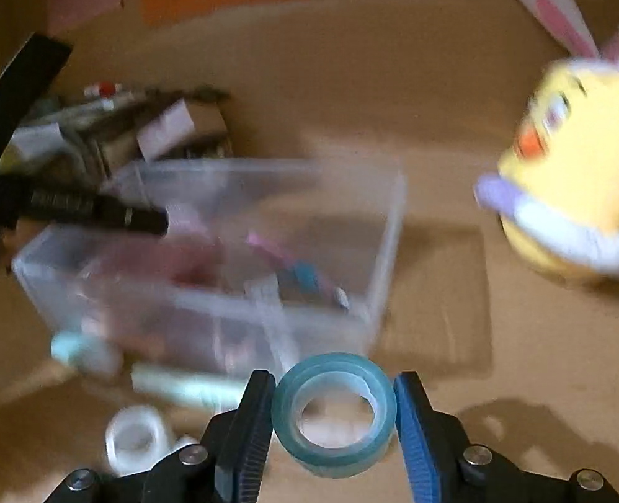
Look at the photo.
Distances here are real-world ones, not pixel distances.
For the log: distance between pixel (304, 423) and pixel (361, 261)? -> About 157 mm.
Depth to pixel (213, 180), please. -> About 326 mm.
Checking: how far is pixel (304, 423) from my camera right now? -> About 186 mm.
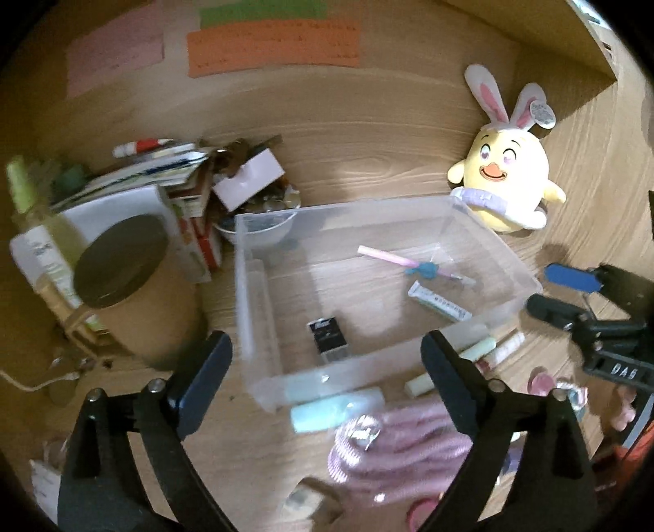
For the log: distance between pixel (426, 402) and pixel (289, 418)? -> About 105 mm.
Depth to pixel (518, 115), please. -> About 266 mm.
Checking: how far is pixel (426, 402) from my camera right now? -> About 147 mm.
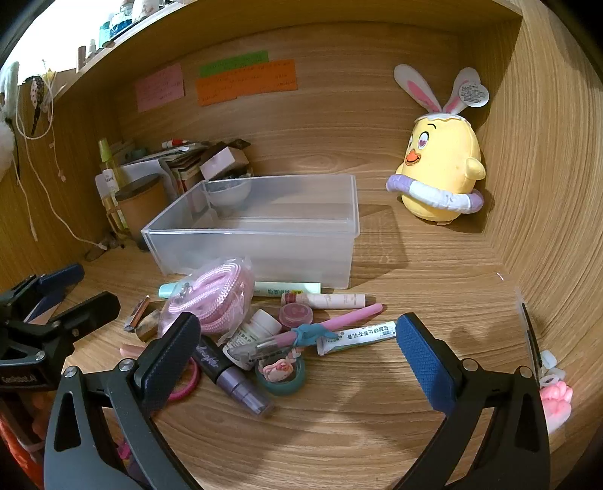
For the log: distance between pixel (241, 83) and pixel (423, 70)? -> About 346 mm.
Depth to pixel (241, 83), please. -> About 359 mm.
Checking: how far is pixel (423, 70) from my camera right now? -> About 281 mm.
